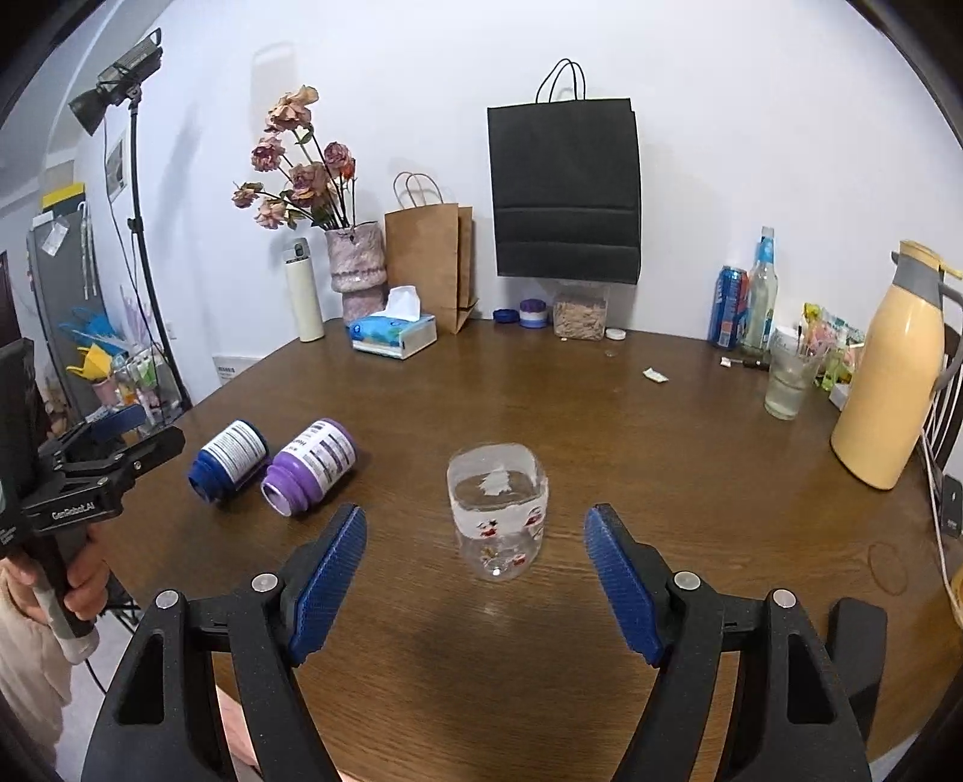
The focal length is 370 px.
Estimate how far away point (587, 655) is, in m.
0.203
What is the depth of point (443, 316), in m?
0.728
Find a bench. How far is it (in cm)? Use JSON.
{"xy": [631, 446], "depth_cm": 39.6}
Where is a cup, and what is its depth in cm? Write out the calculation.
Location: (496, 512)
Opposite edges: (453, 520), (548, 503)
Size in the image = √((548 - 453)² + (520 - 503)²) = 97 px
Actual size ≈ 6.1 cm
Depth = focal length × actual size / size in the image = 370 × 6.1 / 97 = 23.3 cm
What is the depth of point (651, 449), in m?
0.387
